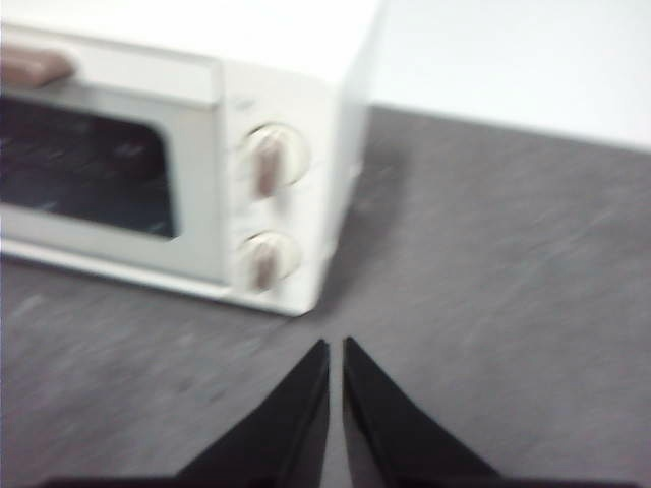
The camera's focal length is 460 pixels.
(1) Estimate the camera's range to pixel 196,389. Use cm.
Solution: Roughly 31.6 cm.
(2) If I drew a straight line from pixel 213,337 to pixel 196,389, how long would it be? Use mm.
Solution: roughly 45 mm
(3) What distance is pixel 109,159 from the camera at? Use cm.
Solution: 28.9 cm.
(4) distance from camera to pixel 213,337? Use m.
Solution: It's roughly 0.350 m from the lens.
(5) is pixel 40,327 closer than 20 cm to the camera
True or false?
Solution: false
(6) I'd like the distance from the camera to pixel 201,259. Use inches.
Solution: Estimated at 12.9 in.
